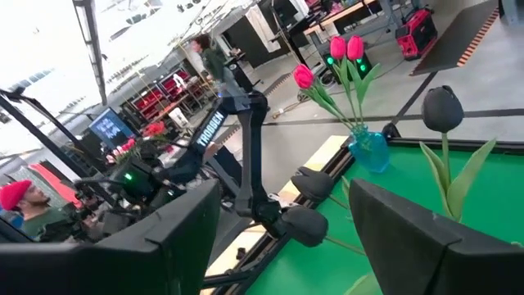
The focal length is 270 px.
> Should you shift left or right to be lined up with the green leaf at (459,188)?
right
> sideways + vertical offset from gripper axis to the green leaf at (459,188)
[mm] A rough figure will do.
right by 183, down by 74
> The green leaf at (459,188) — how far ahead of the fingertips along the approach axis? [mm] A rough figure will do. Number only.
131
